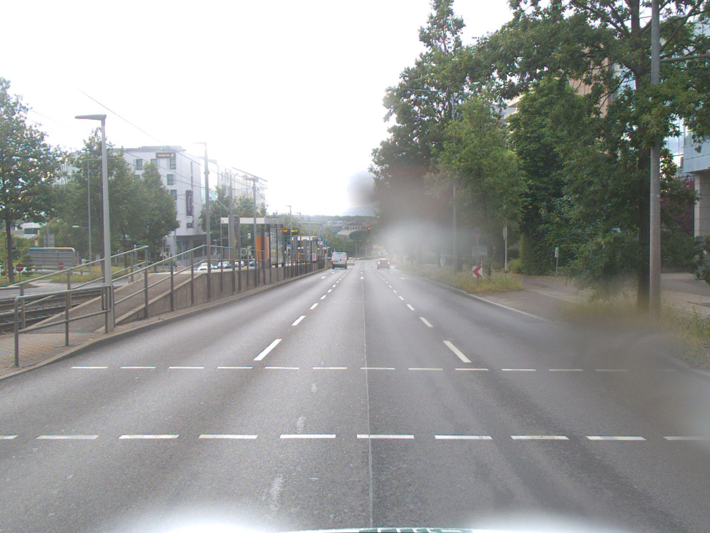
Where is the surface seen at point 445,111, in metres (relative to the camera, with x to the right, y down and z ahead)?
(5.75, -9.39, 45.44)

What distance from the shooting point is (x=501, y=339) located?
14.5 m

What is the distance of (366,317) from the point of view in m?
19.7

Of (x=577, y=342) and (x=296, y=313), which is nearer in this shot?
(x=577, y=342)

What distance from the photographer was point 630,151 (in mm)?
18798

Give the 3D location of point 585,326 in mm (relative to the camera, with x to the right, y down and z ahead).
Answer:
(5207, 1292, 16063)

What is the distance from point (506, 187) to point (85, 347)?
26765 mm

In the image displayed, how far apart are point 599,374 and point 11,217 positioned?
52.2m

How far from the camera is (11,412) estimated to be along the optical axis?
7482 millimetres

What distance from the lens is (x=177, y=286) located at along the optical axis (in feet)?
69.3

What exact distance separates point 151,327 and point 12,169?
3948cm

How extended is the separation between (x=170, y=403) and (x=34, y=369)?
3.51 metres

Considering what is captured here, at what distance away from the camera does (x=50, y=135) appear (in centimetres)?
5322

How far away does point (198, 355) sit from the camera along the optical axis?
1187 cm

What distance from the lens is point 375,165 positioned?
47.9 metres

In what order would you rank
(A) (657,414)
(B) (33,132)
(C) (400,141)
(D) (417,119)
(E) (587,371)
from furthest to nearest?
(B) (33,132), (D) (417,119), (C) (400,141), (E) (587,371), (A) (657,414)

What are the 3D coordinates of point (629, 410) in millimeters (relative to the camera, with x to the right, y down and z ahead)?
(2926, 1462, 7575)

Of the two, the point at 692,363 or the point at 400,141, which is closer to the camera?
the point at 692,363

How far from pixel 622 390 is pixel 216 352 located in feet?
21.8

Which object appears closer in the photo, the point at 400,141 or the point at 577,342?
the point at 577,342

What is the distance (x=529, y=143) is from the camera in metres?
48.5

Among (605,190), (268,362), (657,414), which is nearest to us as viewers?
(657,414)

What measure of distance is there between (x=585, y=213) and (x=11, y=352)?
39.5 feet
